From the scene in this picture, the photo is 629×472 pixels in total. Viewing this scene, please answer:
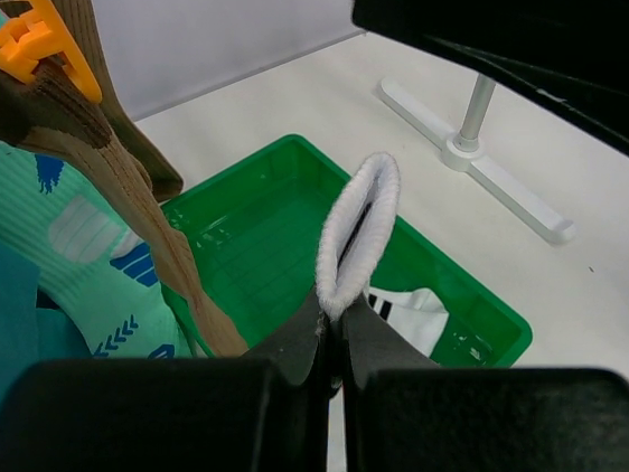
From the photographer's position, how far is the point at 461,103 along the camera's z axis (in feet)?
2.264

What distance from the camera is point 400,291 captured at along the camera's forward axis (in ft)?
1.627

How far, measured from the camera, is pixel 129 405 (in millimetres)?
34

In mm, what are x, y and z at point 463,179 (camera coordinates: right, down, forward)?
(208, -79, 597)

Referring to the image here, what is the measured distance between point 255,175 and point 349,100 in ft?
0.784

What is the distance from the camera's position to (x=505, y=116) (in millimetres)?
671

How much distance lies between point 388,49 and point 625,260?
51.6cm

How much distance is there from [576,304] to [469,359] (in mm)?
153

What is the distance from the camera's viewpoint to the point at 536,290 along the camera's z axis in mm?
498

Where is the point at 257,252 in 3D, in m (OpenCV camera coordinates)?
(-0.067, 0.019, 0.533)

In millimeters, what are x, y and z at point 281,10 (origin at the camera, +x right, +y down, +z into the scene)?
(-55, -376, 723)

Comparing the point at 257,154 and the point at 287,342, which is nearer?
the point at 287,342

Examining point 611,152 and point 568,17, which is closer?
point 568,17

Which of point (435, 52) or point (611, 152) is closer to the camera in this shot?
point (435, 52)

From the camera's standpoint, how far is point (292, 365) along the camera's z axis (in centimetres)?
7.6

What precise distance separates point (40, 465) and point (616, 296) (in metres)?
0.592

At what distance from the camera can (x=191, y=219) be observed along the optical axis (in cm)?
53.4

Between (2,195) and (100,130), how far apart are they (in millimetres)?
156

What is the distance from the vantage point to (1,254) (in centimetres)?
25.6

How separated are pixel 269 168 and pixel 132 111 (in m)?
0.284

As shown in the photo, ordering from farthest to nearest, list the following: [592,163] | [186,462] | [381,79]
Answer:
[381,79], [592,163], [186,462]

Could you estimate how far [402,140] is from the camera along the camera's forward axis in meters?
0.644

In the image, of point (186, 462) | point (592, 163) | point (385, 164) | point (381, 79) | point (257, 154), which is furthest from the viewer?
point (381, 79)
